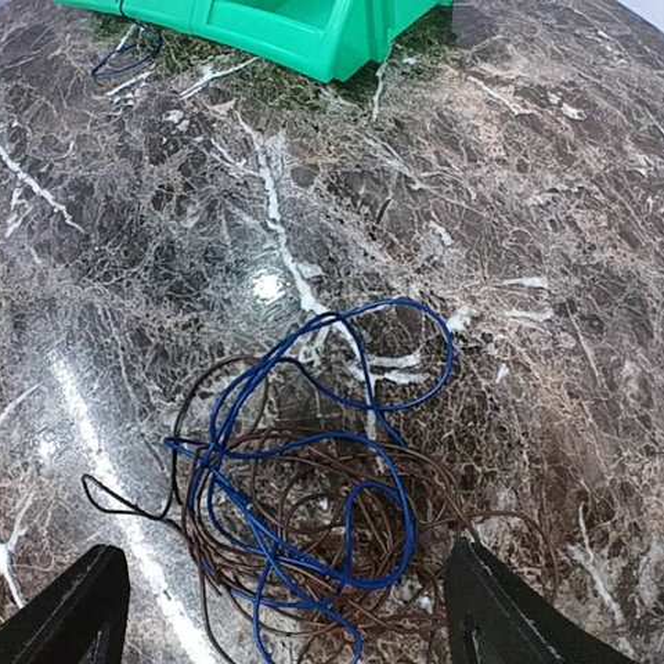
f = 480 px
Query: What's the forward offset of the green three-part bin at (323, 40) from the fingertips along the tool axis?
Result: 8.3 inches
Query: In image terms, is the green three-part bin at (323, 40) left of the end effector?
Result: No
